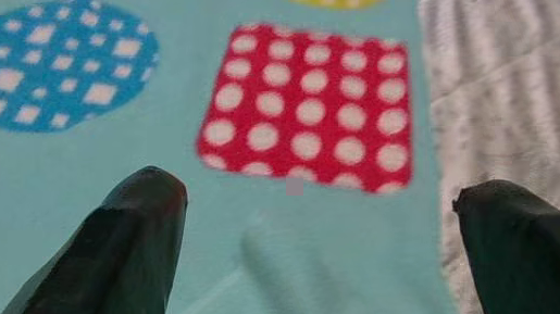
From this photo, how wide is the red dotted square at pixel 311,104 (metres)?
0.134 metres
